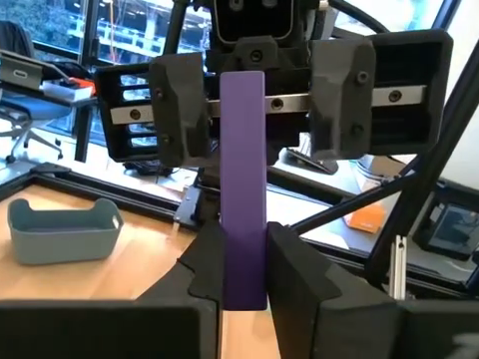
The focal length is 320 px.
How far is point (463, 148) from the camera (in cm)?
274.5
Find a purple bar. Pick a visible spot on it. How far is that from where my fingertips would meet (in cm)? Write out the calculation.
Where the fingertips would meet: pixel (245, 239), depth ≈ 11.0 cm
Purple bar: pixel (242, 136), depth ≈ 10.5 cm
Forward = object depth − fingertip depth = 10.5 − 11.0 = -0.5 cm
Right of the fingertips ≈ -0.1 cm
Down from the fingertips ≈ -3.4 cm
Distance = √(forward² + right² + down²) = √((-0.5)² + (-0.1)² + (-3.4)²) = 3.4 cm
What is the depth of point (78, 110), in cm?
205.2
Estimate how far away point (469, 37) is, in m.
2.66
